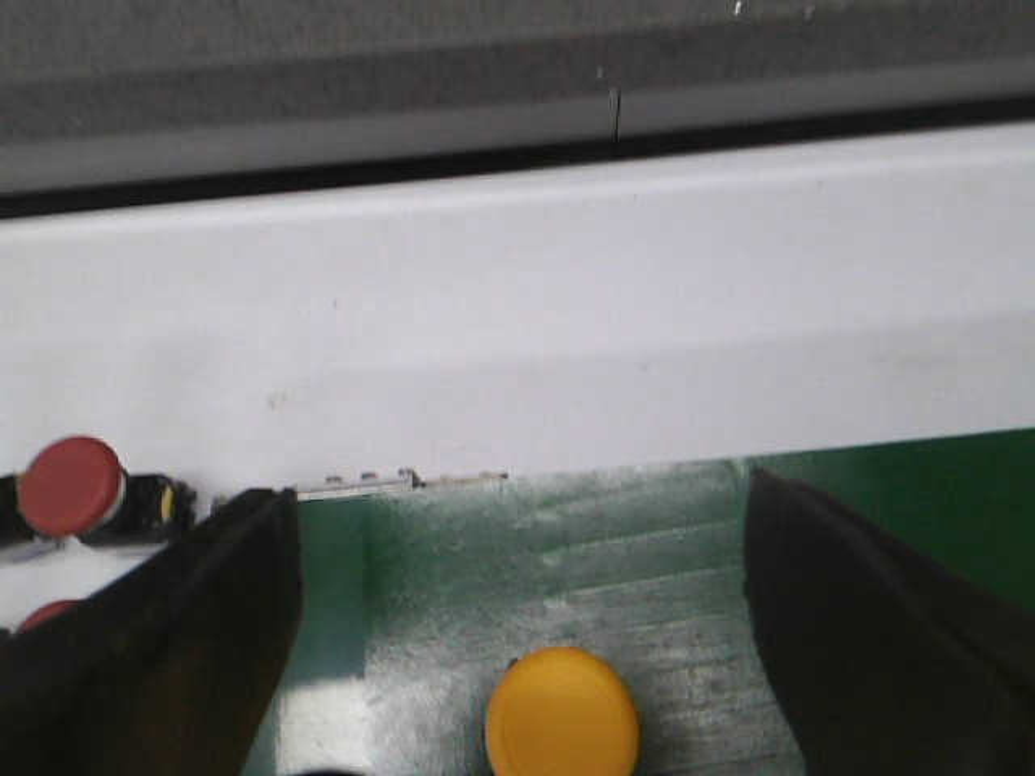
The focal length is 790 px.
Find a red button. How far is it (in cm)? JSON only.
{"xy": [70, 489], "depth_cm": 29.5}
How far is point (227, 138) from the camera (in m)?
0.40
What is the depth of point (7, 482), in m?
0.33
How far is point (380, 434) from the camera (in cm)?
37.6
